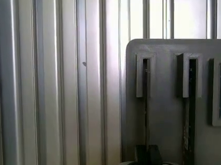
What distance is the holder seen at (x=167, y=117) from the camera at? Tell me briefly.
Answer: The holder seen at (x=167, y=117) sits about 18.0 cm away.
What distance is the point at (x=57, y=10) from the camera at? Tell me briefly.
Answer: The point at (x=57, y=10) sits about 19.7 cm away.
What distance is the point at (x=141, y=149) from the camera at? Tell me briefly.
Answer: The point at (x=141, y=149) sits about 14.2 cm away.
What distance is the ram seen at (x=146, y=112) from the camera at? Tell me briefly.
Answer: The ram seen at (x=146, y=112) sits about 18.1 cm away.
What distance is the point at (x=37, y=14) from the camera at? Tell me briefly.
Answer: The point at (x=37, y=14) sits about 20.1 cm away.
